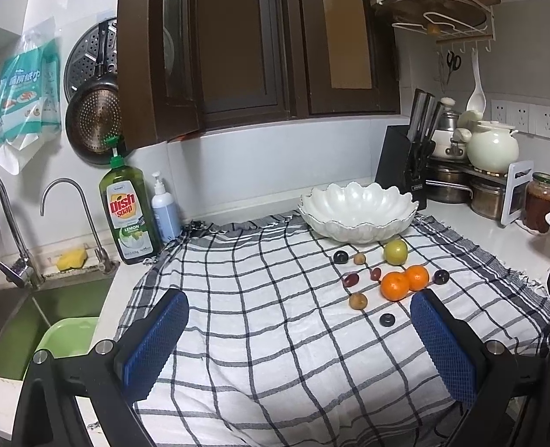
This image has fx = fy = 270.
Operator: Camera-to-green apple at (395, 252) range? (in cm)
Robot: 44.9
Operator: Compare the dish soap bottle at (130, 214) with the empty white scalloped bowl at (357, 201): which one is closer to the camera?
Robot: dish soap bottle
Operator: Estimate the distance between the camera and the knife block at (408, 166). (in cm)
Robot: 62.2
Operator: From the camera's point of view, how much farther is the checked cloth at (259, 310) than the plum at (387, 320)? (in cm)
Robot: 7.5
